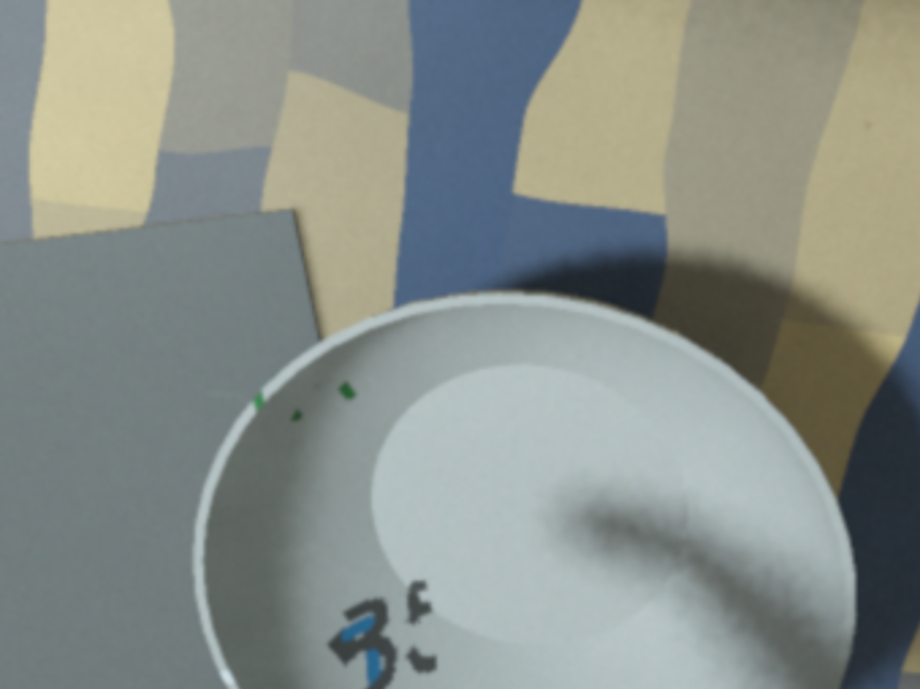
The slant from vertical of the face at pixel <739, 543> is 46°.
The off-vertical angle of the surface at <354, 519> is 50°.
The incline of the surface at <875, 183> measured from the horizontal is 0°.
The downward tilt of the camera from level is 66°.
